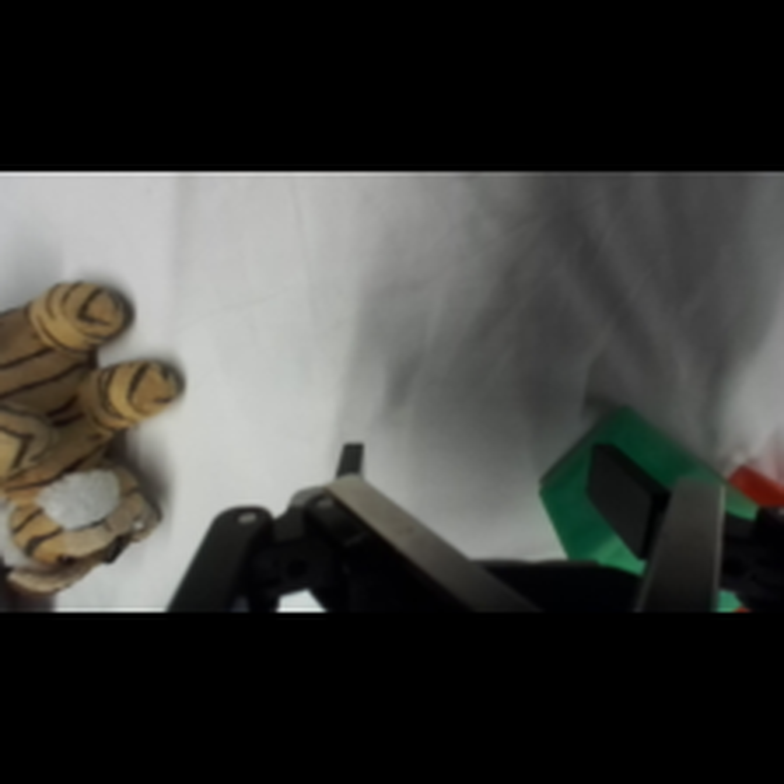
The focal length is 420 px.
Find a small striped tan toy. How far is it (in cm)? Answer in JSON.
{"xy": [68, 509], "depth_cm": 19.2}
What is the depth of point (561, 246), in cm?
17.8
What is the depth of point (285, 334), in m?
0.205
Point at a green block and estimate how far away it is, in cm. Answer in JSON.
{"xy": [582, 530], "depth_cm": 15.9}
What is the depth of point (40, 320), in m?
0.200
